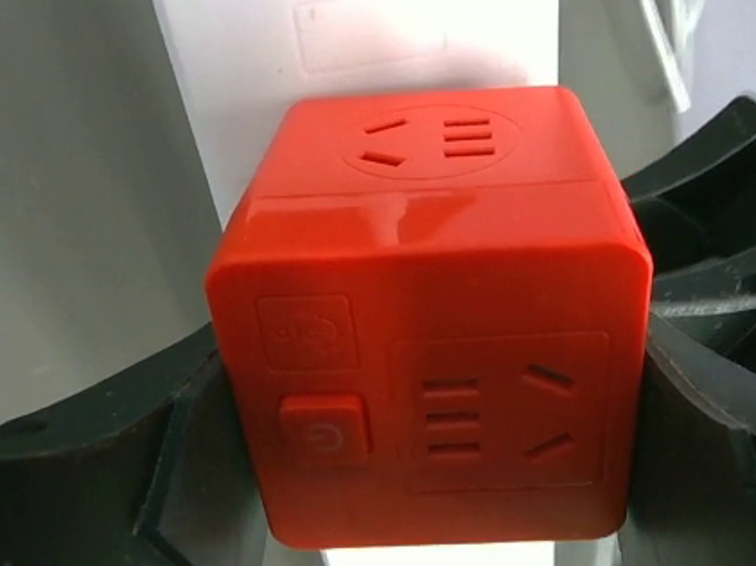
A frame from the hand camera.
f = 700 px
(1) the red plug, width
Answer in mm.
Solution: 58 mm.
